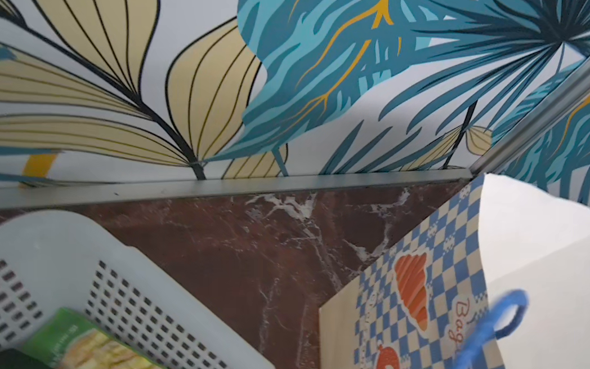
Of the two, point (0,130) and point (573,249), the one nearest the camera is point (573,249).
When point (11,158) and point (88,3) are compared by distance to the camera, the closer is point (88,3).
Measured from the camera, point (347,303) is 37 cm away.
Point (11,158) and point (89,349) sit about 19 cm from each other.
